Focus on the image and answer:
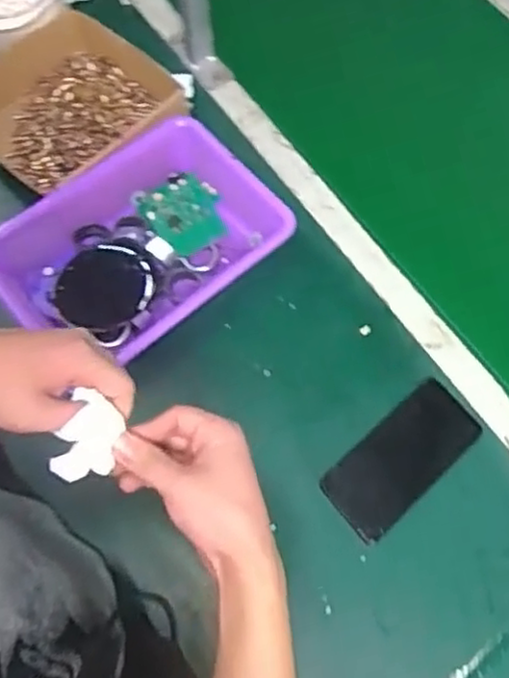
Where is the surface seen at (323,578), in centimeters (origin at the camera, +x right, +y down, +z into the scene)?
(6.7, 20.5, 64.3)

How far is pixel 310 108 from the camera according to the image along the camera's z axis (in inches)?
46.65

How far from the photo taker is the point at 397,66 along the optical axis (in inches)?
43.04

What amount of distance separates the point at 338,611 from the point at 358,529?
0.223 ft

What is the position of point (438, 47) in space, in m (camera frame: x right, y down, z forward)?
(0.310, -0.493, 1.041)

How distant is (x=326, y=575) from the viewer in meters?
0.644

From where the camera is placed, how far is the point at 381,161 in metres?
1.130

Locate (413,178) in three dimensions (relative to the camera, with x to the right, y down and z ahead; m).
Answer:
(0.274, -0.279, 1.102)

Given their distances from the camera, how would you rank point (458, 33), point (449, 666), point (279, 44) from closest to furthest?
point (449, 666) < point (458, 33) < point (279, 44)

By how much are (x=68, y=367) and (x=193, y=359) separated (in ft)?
0.861

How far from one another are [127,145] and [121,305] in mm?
180

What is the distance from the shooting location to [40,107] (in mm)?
814

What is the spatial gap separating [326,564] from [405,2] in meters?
0.890

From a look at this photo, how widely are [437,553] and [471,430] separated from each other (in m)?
0.119

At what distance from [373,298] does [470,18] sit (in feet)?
1.892

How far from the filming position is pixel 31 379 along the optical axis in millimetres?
450

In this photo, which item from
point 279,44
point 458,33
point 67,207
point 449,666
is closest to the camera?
point 449,666

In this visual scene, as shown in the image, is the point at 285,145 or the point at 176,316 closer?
the point at 176,316

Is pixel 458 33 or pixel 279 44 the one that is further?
pixel 279 44

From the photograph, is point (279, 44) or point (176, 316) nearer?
point (176, 316)

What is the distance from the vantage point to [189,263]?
0.736 meters

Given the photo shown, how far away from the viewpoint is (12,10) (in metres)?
0.803

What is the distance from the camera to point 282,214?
2.318 ft
